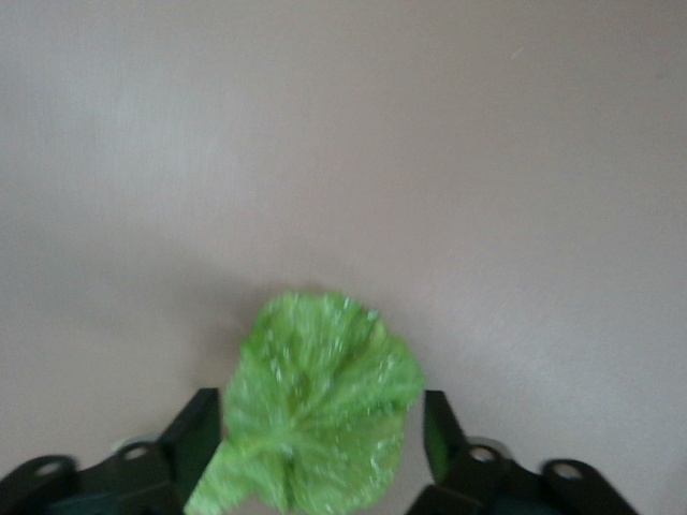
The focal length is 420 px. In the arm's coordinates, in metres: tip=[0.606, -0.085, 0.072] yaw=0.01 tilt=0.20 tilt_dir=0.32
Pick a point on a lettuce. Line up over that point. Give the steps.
Lettuce: pixel (325, 385)
Where the gripper would land: (305, 371)
Offset right in the image ≈ 0.011 m
Offset up in the image ≈ -0.009 m
Image right, in the arm's axes = (cos(yaw), sin(yaw)) = (cos(0.01), sin(0.01)) = (1.000, 0.010)
Image up, in the arm's axes = (-sin(yaw), cos(yaw)) = (-0.010, 1.000)
Move = offset right · image right + offset up · image up = 0.011 · (1.000, 0.010) + (-0.009) · (-0.010, 1.000) = (0.011, -0.009) m
Target = tip + move = (0.606, -0.085) + (0.011, -0.009) = (0.617, -0.094) m
Length of the move = √(0.011² + (-0.009)²) = 0.014 m
Already lined up (within 0.02 m)? 0.014 < 0.02, so yes
